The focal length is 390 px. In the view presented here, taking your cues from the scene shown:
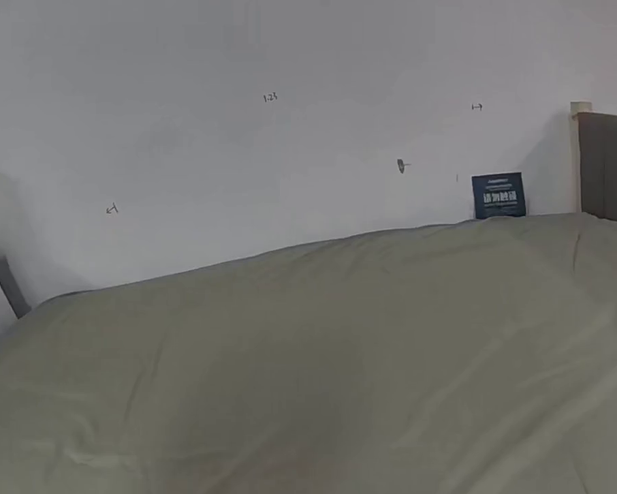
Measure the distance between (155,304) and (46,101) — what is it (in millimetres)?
902

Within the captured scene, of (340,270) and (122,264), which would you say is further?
(122,264)

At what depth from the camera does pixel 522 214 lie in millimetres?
1185

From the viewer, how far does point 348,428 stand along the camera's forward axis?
1.404 ft

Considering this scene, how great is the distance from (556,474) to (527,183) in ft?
3.477

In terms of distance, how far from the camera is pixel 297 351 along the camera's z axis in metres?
0.612

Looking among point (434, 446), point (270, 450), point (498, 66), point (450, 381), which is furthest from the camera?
point (498, 66)

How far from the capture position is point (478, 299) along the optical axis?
66.0cm

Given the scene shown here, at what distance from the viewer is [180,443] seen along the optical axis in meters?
0.443

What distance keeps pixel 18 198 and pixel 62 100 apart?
45.1cm

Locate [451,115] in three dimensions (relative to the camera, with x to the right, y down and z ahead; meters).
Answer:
(0.436, -0.416, 1.122)

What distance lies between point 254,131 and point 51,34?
2.761ft

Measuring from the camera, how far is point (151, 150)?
1.204m

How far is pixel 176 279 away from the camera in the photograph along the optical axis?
1.153 m

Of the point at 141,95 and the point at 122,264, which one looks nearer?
the point at 141,95

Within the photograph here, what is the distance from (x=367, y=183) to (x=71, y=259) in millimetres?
1134

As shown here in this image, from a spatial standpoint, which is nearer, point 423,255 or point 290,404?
point 290,404

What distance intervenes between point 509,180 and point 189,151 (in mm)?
1012

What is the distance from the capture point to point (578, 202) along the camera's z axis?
3.741 ft

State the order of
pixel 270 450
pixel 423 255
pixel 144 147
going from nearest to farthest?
1. pixel 270 450
2. pixel 423 255
3. pixel 144 147

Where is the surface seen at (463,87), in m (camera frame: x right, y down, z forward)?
(0.471, -0.502, 1.092)

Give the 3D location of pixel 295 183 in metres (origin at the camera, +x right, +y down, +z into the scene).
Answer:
(-0.036, -0.199, 1.216)

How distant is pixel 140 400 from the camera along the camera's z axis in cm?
54.9
